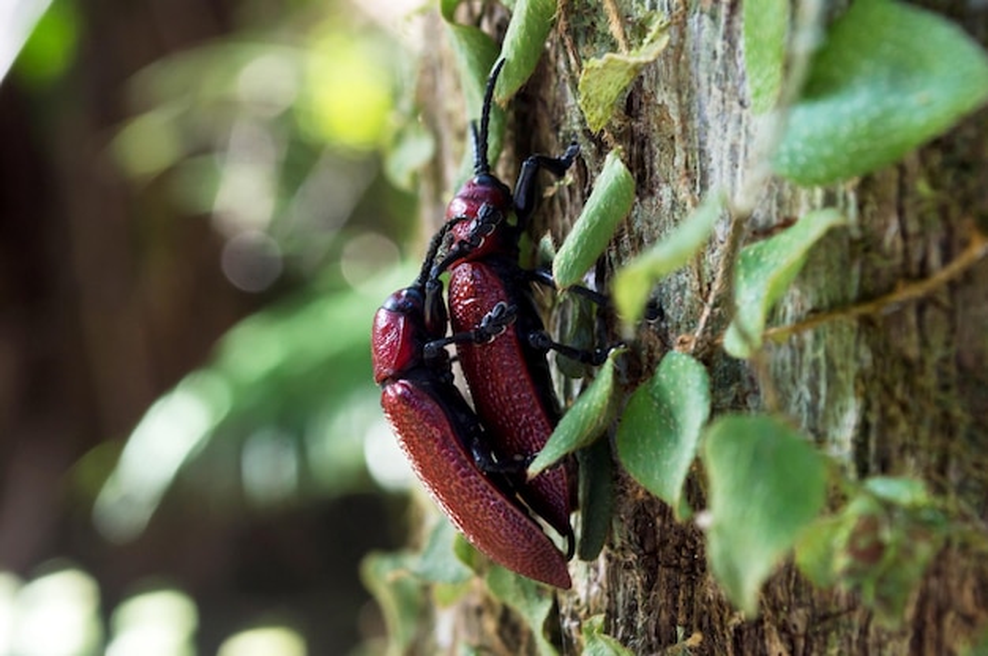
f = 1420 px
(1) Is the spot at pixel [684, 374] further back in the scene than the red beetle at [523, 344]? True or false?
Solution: false
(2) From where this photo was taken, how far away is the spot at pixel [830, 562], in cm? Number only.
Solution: 9.2
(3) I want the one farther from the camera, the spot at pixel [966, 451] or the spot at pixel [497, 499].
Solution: spot at pixel [497, 499]
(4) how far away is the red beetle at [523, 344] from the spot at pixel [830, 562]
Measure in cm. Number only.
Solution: 4.0
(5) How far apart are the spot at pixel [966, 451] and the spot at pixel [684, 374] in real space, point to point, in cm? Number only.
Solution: 1.9
